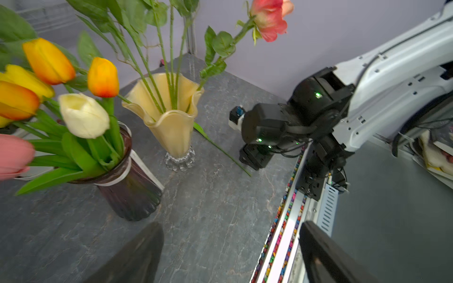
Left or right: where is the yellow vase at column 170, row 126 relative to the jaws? Left
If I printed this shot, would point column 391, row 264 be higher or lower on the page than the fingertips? Lower
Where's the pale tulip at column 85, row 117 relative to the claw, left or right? Left
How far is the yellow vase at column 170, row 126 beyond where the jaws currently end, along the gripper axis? ~21.6 cm
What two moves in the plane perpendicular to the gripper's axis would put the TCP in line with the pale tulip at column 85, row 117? Left 12.9 cm and up 4.0 cm
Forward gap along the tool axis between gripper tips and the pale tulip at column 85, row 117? ~7.4 cm
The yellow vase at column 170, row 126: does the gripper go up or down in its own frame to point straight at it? Down
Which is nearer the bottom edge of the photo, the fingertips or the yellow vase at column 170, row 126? The fingertips
